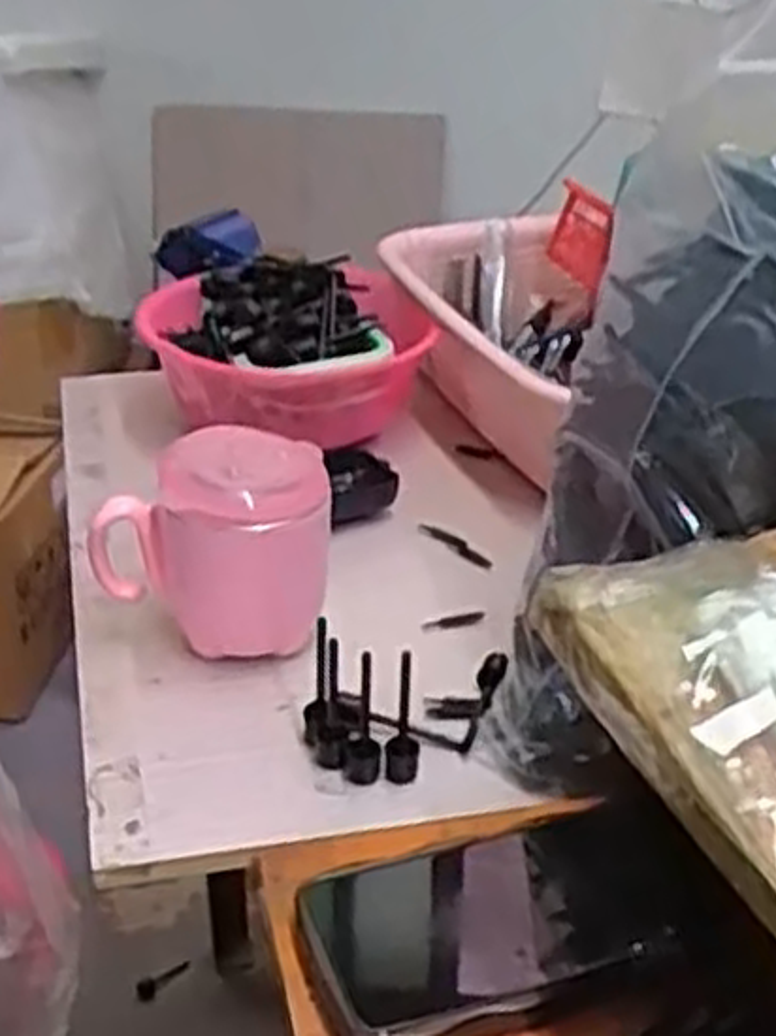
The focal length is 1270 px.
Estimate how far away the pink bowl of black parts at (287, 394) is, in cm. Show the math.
Endpoints: (149, 349), (436, 326)
Actual size: about 18.4 cm
Size in the image = sqrt((436 - 149)^2 + (349 - 326)^2) = 288 px
Distance = focal length * actual size / size in the image = 1270 * 18.4 / 288 = 81.1 cm
